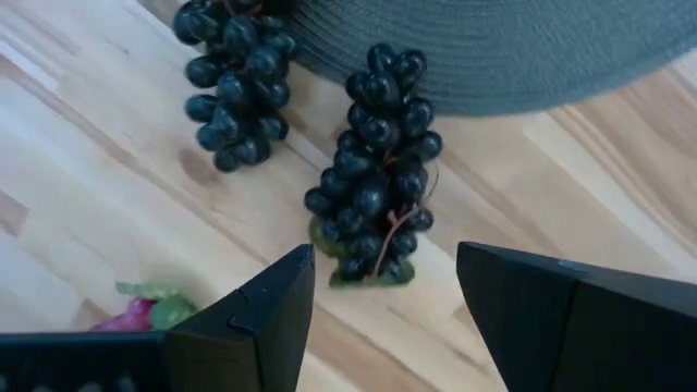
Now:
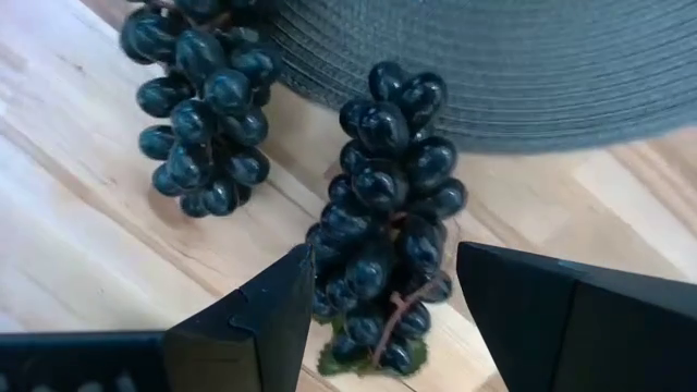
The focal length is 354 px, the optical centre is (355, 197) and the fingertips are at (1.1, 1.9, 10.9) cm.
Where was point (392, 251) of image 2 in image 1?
[388, 183]
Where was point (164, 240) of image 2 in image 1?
[195, 197]
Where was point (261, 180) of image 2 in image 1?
[283, 138]
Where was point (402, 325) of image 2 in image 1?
[395, 244]
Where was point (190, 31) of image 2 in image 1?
[232, 18]
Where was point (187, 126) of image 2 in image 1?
[231, 91]
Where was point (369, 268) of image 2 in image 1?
[371, 195]
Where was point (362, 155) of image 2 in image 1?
[364, 111]
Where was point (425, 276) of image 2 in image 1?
[412, 202]
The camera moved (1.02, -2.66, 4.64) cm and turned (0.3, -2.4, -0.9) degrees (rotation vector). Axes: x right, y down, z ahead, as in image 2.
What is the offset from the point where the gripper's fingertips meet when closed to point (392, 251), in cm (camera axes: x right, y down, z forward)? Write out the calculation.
Same point in image 1: (388, 183)
Lens distortion: small
Without the rotation = (388, 183) rotated by (-0.3, 2.4, 0.9) degrees = (403, 185)
Shift in y = 185 - 251 = -66 px
Pixels from centre = 185 - 197 = -12 px
Depth = (focal length · move down - pixels from centre · move ahead) / shift = (354 · (-2.66) - (-12) · 4.64) / (-66) = (-941.64 - (-55.68)) / (-66) = -885.96 / (-66) = 13.4 cm
Right of the camera = (x - centre x) · depth / focal length = (392 - 355) · 13.4 / 354 = 1.4 cm
Down from the camera = (y - centre y) · depth / focal length = (251 - 197) · 13.4 / 354 = 2.0 cm
Offset = (right, down, depth) - fingertips = (1.4, 2.0, 13.4) - (1.1, 1.9, 10.9) = (0.3, 0.1, 2.5) cm
Between the fingers? no
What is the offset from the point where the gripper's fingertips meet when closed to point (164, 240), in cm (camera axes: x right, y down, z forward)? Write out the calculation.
Same point in image 1: (195, 197)
Lens distortion: small
Without the rotation = (195, 197) rotated by (-0.3, 2.4, 0.9) degrees = (213, 196)
Shift in x = 213 - 164 = 49 px
Pixels from centre = 213 - 355 = -142 px
Depth = (focal length · move right - pixels from centre · move ahead) / shift = (354 · 1.02 - (-142) · 4.64) / 49 = (361.08 - (-658.88)) / 49 = 1019.96 / 49 = 20.8 cm
Right of the camera = (x - centre x) · depth / focal length = (164 - 355) · 20.8 / 354 = -11.2 cm
Down from the camera = (y - centre y) · depth / focal length = (240 - 197) · 20.8 / 354 = 2.5 cm
Offset = (right, down, depth) - fingertips = (-11.2, 2.5, 20.8) - (1.1, 1.9, 10.9) = (-12.3, 0.6, 9.9) cm
Between the fingers? no
